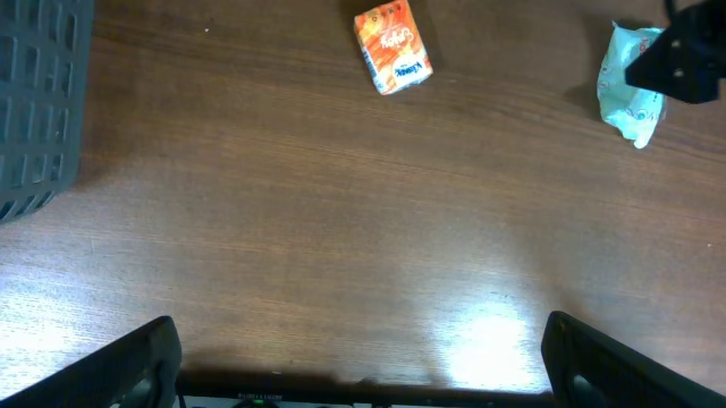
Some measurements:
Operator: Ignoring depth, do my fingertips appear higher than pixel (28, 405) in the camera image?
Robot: Yep
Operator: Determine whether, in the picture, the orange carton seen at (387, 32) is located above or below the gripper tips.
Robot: Above
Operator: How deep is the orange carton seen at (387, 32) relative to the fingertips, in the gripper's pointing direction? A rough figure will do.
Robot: Around 12 inches
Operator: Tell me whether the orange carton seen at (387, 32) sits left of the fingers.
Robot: Nope
